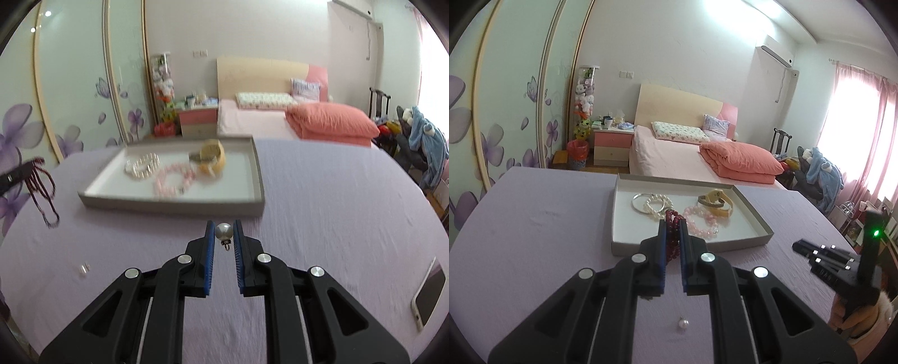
How far from the camera would you say point (725, 99) is in cm?
227 centimetres
what's the real distance point (661, 72) to the shallow grey tray at (755, 215)
Use cm.
213 centimetres
Check: the shallow grey tray at (755, 215) nearer than 70 centimetres to camera?
yes
Along the viewing direction, how far away is point (661, 72) in cm?
186 centimetres
If I'm looking through this camera, how far away is point (528, 221) in cm?
23 centimetres
Out of point (673, 89) and point (539, 277), which is closer in?
point (539, 277)
Please verify whether the lens is less than 50 centimetres from point (690, 169).
no
